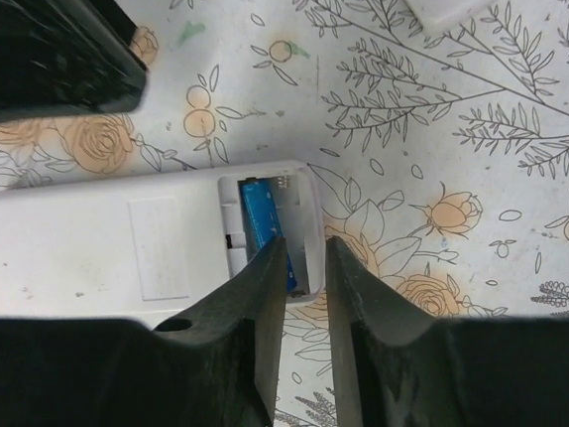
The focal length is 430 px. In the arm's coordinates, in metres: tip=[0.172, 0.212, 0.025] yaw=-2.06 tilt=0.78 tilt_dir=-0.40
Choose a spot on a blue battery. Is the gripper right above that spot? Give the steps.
Blue battery: at (261, 209)
Going straight down, the gripper lands at: (308, 237)
Gap right in the image ≈ -0.016 m
Gap up in the image ≈ 0.012 m
Image right, in the arm's axes = (cos(yaw), sin(yaw)) = (cos(-2.06), sin(-2.06)) = (-0.470, -0.883)
Image up, in the arm's axes = (-sin(yaw), cos(yaw)) = (0.883, -0.470)
Move = gap right × image right + gap up × image up = -0.016 × (-0.470, -0.883) + 0.012 × (0.883, -0.470) = (0.018, 0.008) m
Target = tip + move = (0.172, 0.212) + (0.018, 0.008) = (0.190, 0.220) m
Distance to move = √(0.018² + 0.008²) = 0.01970 m
Lined up (within 0.02 m)? 0.01970 < 0.02, so yes
